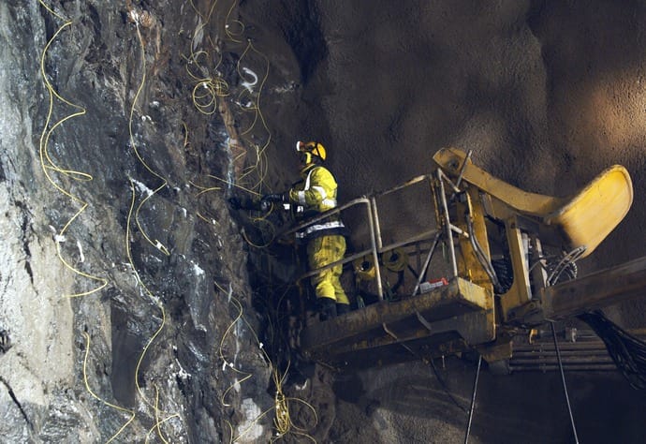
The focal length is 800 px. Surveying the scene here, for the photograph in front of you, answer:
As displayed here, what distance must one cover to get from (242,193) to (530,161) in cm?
339

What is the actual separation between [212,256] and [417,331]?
2087 mm

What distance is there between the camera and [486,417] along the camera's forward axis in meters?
8.61

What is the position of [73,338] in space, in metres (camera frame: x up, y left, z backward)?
(-0.87, 1.86, -5.94)

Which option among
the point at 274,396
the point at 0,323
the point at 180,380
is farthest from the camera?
the point at 274,396

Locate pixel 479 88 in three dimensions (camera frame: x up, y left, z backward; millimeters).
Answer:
(1617, -1901, -9648)

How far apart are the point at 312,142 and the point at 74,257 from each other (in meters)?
3.34

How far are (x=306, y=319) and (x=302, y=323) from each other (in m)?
0.06

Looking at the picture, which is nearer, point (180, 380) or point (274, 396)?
point (180, 380)

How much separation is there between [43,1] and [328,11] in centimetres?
406

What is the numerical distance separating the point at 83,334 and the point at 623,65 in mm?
6901

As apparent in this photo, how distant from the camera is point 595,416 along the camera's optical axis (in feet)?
27.4

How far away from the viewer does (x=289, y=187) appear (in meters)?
9.36

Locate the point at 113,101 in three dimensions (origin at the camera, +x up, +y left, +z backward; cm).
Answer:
(109, 189, -718)

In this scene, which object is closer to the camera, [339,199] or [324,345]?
[324,345]

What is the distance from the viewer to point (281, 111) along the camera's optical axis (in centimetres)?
975

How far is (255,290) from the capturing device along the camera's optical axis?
8281 millimetres

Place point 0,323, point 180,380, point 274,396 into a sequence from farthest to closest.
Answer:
point 274,396 → point 180,380 → point 0,323

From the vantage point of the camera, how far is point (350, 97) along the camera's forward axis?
9750 mm

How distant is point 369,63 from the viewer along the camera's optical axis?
9820mm

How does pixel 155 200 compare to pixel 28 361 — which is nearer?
pixel 28 361

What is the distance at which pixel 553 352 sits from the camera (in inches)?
328

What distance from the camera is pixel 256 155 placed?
9.33 meters
